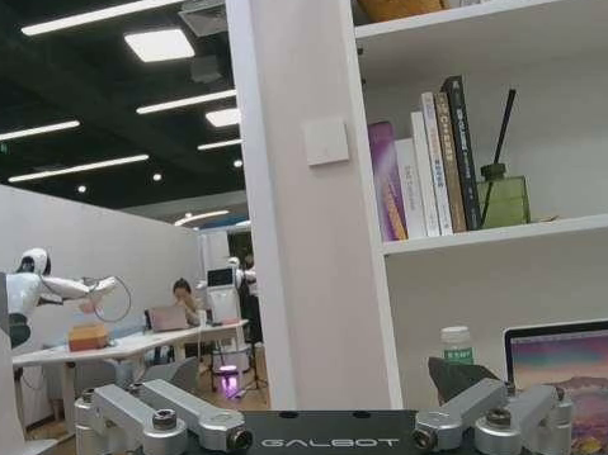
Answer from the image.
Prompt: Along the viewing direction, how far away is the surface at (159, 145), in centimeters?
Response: 649.5

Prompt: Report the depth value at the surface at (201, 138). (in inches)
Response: 255.4

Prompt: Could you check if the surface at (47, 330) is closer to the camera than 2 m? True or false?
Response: False

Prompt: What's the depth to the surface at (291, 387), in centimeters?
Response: 100.9

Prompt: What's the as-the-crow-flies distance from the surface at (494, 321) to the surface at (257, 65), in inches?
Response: 28.2

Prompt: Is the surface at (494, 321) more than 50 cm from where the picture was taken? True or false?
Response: True

